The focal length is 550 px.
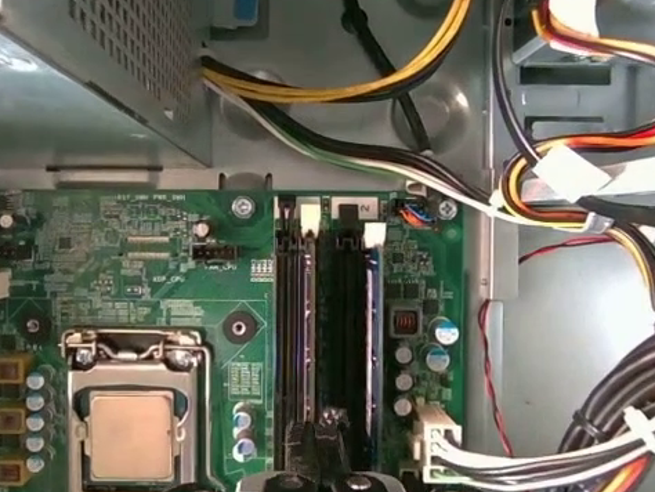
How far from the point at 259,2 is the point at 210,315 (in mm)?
119

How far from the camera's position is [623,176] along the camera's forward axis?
12.5 cm

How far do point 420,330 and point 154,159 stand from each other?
0.108 m

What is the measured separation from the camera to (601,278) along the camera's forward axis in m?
0.220

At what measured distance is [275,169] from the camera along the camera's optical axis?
20.3cm

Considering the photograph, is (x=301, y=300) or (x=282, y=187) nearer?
(x=301, y=300)

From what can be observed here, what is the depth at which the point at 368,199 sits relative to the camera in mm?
194

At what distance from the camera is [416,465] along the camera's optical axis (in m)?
0.187

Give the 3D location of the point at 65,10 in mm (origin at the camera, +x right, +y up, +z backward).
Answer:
(-35, 32, -70)

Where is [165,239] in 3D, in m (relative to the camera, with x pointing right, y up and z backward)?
(-0.059, 0.002, -0.193)

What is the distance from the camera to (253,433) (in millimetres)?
197

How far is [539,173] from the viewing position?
141mm

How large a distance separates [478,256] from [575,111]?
63mm

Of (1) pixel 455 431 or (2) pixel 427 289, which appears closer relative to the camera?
(1) pixel 455 431

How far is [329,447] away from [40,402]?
0.371ft

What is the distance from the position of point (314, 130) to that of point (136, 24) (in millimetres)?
102

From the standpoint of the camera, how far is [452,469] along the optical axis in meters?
0.172

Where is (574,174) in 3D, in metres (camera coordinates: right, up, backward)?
(0.056, 0.016, -0.130)

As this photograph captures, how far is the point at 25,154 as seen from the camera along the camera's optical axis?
0.159 m

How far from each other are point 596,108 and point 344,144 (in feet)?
0.310
